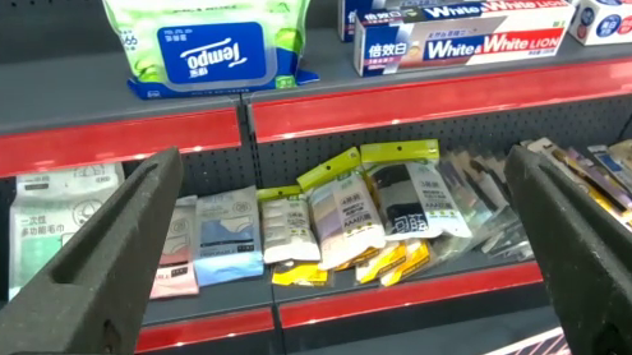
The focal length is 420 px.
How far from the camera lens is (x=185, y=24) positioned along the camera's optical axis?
1.244 ft

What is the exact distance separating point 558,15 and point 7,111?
0.579 m

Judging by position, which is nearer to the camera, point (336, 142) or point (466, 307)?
point (336, 142)

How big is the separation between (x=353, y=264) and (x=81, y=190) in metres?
0.503

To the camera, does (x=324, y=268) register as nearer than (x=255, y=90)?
No

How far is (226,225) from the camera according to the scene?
78.0 centimetres

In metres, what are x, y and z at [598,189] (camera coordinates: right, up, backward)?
(0.568, -0.025, -0.861)

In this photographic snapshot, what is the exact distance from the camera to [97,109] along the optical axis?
0.421 metres

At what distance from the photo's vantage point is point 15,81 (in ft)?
1.528

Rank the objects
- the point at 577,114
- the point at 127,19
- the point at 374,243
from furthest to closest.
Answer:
the point at 577,114 > the point at 374,243 > the point at 127,19

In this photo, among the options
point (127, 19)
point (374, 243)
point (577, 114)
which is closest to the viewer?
point (127, 19)

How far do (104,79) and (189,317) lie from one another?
0.427m

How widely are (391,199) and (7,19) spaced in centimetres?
65.3

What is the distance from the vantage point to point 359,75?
452 mm

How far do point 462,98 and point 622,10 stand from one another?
0.212m

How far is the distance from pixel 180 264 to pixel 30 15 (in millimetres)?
447

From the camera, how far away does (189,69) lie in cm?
40.7

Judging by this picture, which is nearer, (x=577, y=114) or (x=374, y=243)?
(x=374, y=243)

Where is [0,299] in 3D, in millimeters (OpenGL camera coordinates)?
(-561, -217, -733)

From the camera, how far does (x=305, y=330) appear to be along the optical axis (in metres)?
1.003

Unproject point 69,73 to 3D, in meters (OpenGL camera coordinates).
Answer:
(-0.284, 0.120, -0.476)

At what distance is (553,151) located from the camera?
0.916m

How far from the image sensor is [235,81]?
421mm
